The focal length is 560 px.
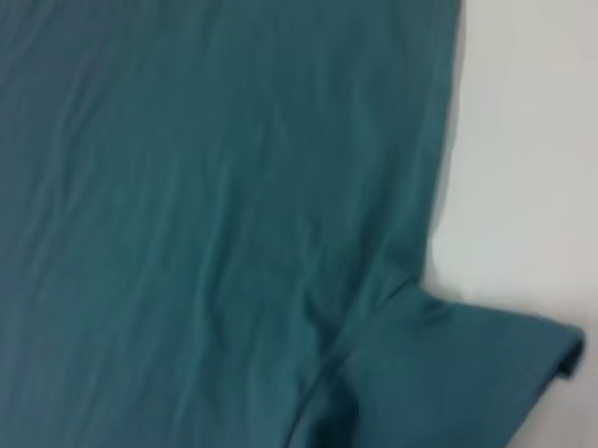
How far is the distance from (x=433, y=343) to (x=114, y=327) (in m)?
0.175

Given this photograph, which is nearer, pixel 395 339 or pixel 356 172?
pixel 395 339

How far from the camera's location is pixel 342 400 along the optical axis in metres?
0.244

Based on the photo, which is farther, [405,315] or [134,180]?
[134,180]

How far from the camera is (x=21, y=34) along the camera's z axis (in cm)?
49.6

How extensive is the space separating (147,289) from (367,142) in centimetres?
14.5

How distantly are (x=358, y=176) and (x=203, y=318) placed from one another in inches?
4.25

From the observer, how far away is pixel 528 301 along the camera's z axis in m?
0.235

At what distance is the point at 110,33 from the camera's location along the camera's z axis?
440 millimetres

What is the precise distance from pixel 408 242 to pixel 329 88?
0.362 feet

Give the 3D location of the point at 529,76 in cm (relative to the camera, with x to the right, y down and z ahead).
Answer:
(10.8, -7.2, 27.5)

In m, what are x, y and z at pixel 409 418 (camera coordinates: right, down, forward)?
(0.042, 0.078, 0.229)

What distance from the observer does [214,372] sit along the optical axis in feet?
0.899

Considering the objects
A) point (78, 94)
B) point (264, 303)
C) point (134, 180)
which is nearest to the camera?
point (264, 303)

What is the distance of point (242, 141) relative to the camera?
0.333 m

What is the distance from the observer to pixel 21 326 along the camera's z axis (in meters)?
0.342

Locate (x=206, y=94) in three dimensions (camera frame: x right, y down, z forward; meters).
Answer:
(-0.063, -0.084, 0.364)

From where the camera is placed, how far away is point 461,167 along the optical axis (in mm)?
271

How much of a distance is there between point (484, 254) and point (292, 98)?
0.147 meters

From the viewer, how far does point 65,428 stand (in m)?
0.298

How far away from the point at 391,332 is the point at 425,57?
0.494 feet

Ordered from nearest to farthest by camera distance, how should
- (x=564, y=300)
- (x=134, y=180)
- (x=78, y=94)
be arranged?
(x=564, y=300) < (x=134, y=180) < (x=78, y=94)

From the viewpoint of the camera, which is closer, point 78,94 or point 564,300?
point 564,300
